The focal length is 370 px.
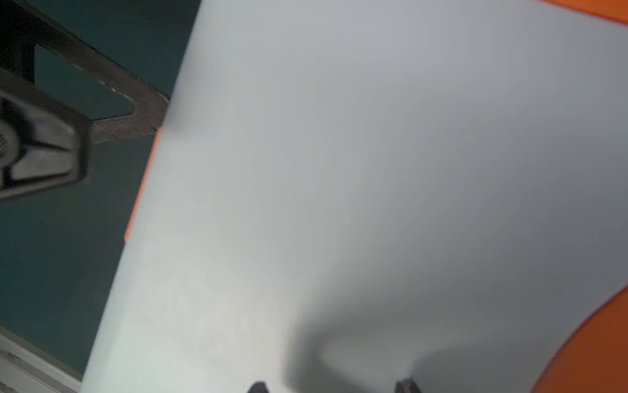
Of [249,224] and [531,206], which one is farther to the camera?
[249,224]

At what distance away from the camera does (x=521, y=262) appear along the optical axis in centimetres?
9.0

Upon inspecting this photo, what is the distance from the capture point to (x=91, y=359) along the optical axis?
0.437 ft

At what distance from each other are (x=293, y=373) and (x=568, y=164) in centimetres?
8.8

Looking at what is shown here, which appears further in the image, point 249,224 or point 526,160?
point 249,224

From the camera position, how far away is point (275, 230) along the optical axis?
0.11m

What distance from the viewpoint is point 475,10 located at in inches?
3.64

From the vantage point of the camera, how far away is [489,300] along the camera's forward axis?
0.09 metres

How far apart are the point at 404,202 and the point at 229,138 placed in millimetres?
54

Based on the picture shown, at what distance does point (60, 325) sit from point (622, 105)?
407 millimetres

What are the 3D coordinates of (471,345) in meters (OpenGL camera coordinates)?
(0.040, -0.035, -0.094)

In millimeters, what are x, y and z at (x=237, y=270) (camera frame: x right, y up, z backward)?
(-23, -21, -112)

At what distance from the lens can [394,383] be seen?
0.10 meters

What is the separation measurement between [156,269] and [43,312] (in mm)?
301

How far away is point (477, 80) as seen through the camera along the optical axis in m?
0.09

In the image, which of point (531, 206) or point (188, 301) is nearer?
point (531, 206)

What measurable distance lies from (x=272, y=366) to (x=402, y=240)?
5.1 cm

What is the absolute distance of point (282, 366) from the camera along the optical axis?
0.11 meters

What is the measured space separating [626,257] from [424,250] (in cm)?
4.5

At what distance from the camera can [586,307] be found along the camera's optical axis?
0.09 m

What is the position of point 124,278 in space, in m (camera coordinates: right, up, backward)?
(-0.063, -0.025, -0.125)
